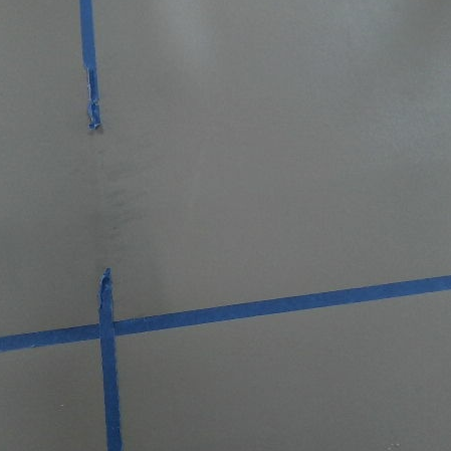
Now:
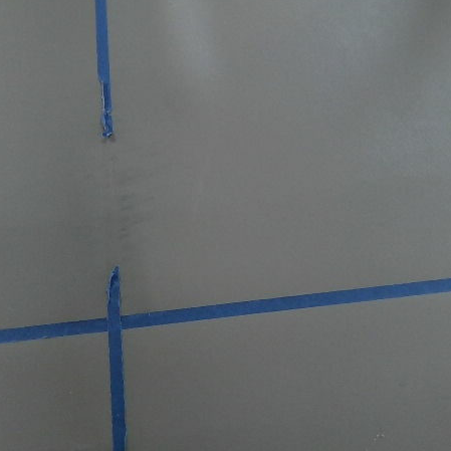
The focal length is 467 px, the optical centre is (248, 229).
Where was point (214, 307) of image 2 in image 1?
[213, 310]
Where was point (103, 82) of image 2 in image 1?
[89, 70]
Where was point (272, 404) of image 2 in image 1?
[278, 413]
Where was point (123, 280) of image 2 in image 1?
[115, 283]
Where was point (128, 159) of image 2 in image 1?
[117, 152]
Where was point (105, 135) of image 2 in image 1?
[93, 126]
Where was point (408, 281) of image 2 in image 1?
[422, 277]
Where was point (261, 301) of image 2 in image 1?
[264, 302]
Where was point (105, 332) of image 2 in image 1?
[98, 340]
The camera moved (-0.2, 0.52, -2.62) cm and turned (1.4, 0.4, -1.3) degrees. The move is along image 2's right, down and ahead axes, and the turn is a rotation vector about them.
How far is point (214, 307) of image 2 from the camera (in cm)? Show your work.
Same point in image 1: (213, 310)
Lens distortion: small
With the camera's turn undone = (213, 310) rotated by (-1.4, -0.4, 1.3) degrees = (208, 321)
Parallax in y = 321 - 307 = 14 px
Pixels from centre = 321 - 229 = 92 px
Depth = (focal length * move down - pixels from centre * move ahead) / parallax = (467 * 0.52 - 92 * (-2.62)) / 14 = (242.84 - (-241.04)) / 14 = 483.88 / 14 = 34.6 cm
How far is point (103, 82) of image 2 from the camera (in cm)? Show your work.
Same point in image 1: (89, 70)
Lens distortion: small
With the camera's turn undone = (89, 70) rotated by (-1.4, -0.4, 1.3) degrees = (90, 79)
Parallax in x = 90 - 103 = -13 px
Pixels from centre = 90 - 248 = -158 px
Depth = (focal length * move right - pixels from centre * move ahead) / parallax = (467 * (-0.2) - (-158) * (-2.62)) / (-13) = (-93.4 - 413.96) / (-13) = -507.36 / (-13) = 39.0 cm
